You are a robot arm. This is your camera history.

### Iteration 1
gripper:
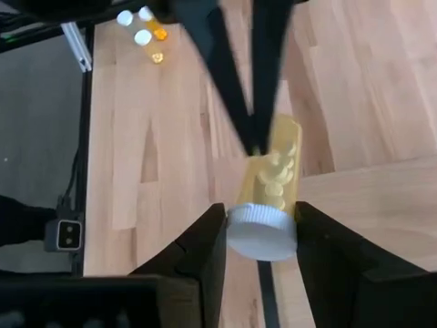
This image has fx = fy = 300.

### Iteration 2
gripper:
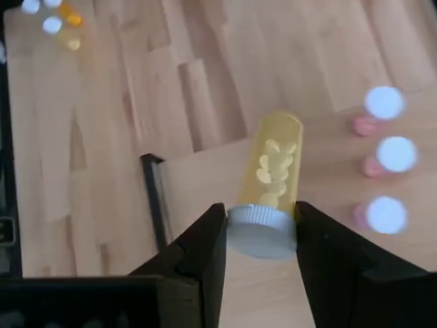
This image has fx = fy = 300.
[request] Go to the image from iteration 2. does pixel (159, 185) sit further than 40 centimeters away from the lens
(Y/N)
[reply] N
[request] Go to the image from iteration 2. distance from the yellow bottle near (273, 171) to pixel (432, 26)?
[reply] 48.2 centimeters
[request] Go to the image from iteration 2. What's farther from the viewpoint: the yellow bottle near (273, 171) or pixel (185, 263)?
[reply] the yellow bottle near (273, 171)
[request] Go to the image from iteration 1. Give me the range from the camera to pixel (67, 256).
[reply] 48.5 centimeters
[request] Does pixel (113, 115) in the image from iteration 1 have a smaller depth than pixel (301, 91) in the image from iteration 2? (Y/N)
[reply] N
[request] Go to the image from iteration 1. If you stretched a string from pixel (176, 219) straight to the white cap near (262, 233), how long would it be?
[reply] 37.1 centimeters
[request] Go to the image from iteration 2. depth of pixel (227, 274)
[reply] 27.8 centimeters
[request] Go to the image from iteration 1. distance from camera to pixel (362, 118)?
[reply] 41.1 centimeters
